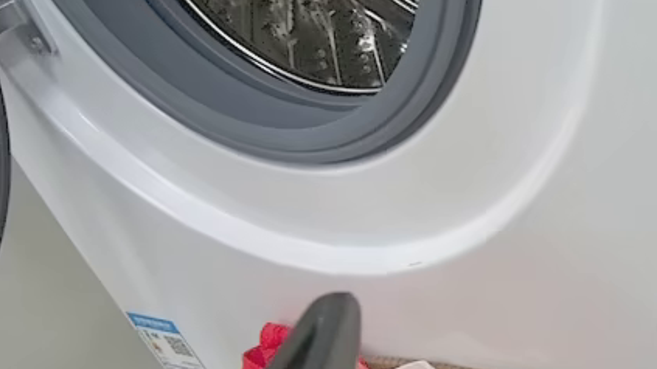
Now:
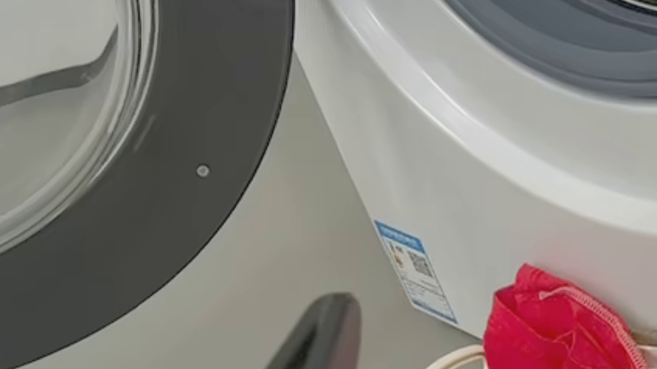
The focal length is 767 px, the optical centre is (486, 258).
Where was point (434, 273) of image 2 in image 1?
[192, 352]
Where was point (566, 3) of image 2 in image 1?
[261, 93]
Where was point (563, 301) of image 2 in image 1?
hidden
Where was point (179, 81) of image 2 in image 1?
out of view
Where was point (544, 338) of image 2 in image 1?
out of view
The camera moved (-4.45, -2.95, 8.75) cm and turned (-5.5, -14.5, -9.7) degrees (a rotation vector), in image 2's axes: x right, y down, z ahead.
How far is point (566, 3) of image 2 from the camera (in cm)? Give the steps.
In image 1: (261, 93)
Lens distortion: small
Without the rotation = (261, 93) rotated by (5.5, 14.5, 9.7) degrees = (494, 2)
Shift in x = 494 − 566 = -72 px
Pixels from centre = 494 − 486 = 8 px
Depth = (focal length × move right − pixels from centre × move ahead) ÷ shift = (767 × (-4.45) − 8 × 8.75) ÷ (-72) = (-3413.15 − 70) ÷ (-72) = -3483.15 ÷ (-72) = 48.4 cm
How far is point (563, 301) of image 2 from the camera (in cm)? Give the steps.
In image 1: hidden, so can't triangulate
Depth by eye ≈ 52.6 cm
